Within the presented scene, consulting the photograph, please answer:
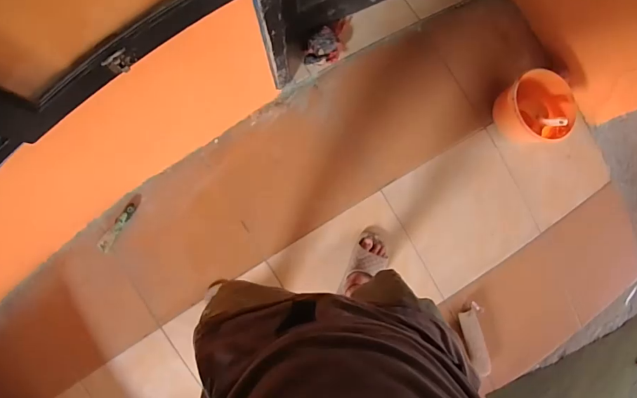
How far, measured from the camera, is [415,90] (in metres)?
1.291

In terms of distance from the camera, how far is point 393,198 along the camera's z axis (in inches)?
50.52

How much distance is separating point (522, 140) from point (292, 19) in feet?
2.507

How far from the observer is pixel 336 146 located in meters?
1.297

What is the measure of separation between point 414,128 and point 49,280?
1.294 metres

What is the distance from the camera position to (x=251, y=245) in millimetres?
1280

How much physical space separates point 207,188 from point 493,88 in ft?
3.116

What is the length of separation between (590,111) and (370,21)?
84.0cm

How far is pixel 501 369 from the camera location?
1.282 metres

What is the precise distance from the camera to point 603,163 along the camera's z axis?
1297 mm

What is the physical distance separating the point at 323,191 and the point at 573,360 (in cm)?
107.8

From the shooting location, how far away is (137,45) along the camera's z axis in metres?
0.548

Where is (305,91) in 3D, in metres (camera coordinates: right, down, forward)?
(-0.041, -0.328, 1.291)

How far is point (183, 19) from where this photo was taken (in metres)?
0.552

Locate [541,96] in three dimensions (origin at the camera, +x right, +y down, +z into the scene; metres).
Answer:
(0.682, -0.335, 1.196)

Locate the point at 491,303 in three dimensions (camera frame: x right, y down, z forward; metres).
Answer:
(0.552, 0.329, 1.282)

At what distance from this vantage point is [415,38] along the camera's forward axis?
4.185 ft
